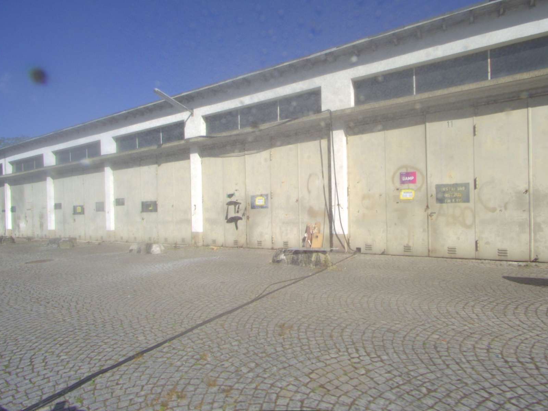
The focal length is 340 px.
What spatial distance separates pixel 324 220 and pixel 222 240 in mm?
4287

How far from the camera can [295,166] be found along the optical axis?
10.7 meters

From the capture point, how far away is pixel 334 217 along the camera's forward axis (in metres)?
9.74

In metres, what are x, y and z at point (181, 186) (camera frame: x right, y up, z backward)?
(-3.74, 0.74, -13.84)

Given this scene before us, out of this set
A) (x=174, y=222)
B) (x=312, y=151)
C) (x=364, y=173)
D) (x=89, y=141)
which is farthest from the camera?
(x=89, y=141)

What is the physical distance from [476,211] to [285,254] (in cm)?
468

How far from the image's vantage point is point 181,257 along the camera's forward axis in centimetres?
1029

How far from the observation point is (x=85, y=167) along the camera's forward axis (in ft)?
59.7

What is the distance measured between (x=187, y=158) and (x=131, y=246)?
160 inches

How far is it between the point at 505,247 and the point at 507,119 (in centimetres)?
280

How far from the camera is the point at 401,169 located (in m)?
8.76

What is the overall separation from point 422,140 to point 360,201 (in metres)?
2.27

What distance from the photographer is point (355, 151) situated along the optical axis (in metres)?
9.53

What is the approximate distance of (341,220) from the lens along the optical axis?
31.3 feet

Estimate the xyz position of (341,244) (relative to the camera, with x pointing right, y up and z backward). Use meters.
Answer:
(1.95, -1.09, -9.61)

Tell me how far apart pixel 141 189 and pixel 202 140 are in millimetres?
4377

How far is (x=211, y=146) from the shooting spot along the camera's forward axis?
42.4 feet

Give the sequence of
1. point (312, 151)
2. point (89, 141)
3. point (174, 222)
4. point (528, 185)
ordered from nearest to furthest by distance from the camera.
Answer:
1. point (528, 185)
2. point (312, 151)
3. point (174, 222)
4. point (89, 141)

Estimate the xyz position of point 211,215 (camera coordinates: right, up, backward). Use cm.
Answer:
(-234, -37, -1283)

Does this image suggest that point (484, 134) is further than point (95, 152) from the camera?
No

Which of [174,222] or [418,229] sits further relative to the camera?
[174,222]

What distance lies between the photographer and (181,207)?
13.8 meters

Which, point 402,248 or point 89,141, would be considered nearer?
point 402,248
